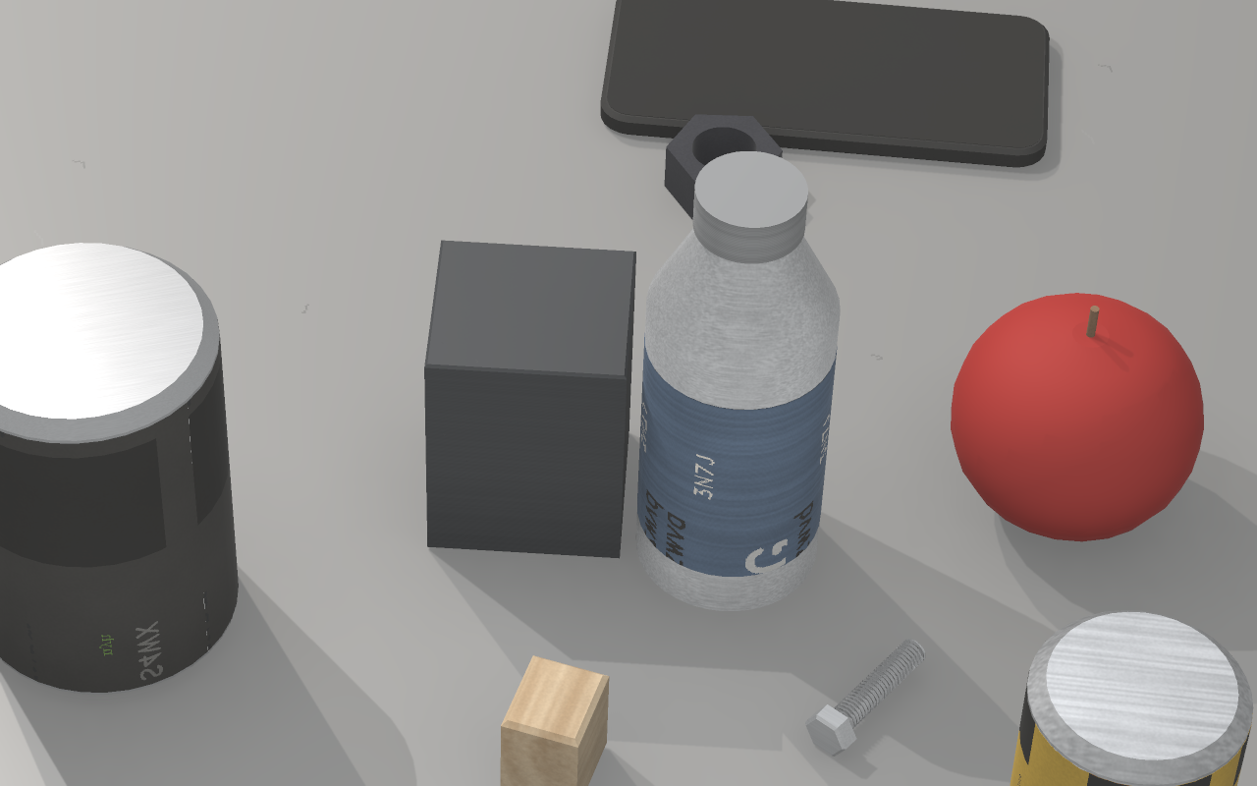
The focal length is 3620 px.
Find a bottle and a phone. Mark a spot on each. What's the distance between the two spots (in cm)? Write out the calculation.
Bottle: at (737, 393), depth ≈ 97.2 cm
Phone: at (835, 76), depth ≈ 118.9 cm
Difference in the image plane ≈ 11.1 cm
Depth difference = 118.9 - 97.2 = 21.7 cm
Total distance = √(difference in the image plane² + depth difference²) = √(11.1² + 21.7²) = 24.4 cm
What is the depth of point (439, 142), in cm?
117.3
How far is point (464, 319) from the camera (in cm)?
100.9
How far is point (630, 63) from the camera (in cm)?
119.1
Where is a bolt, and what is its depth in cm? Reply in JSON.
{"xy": [862, 700], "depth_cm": 100.3}
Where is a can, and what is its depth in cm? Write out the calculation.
Location: (111, 471)
Edge pixels: (119, 246), (119, 693)
Size in the image = 693 - 246 = 447 px
Actual size ≈ 12.6 cm
Depth = focal length × actual size / size in the image = 3620 × 12.6 / 447 = 102.0 cm
